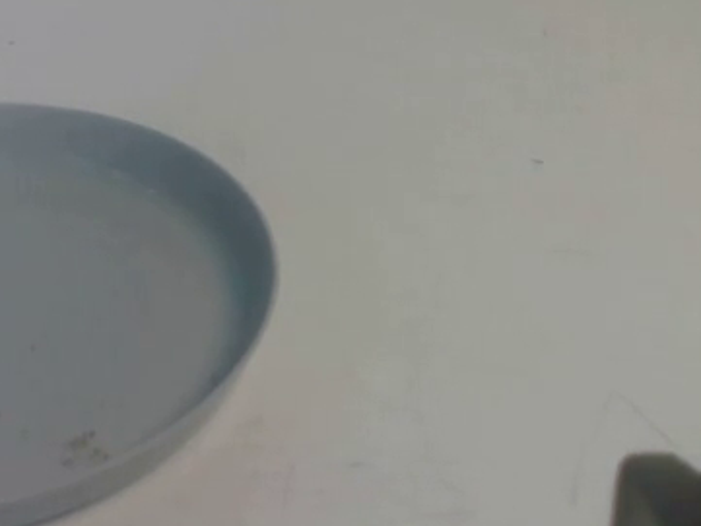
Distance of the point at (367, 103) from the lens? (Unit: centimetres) 47.3 centimetres
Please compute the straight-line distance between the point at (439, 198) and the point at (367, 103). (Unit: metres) 0.067 metres
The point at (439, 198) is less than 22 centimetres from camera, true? No
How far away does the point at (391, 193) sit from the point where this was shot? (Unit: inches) 16.7 inches
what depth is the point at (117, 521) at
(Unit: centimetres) 29.4 centimetres
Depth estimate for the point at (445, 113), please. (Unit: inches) 18.7 inches
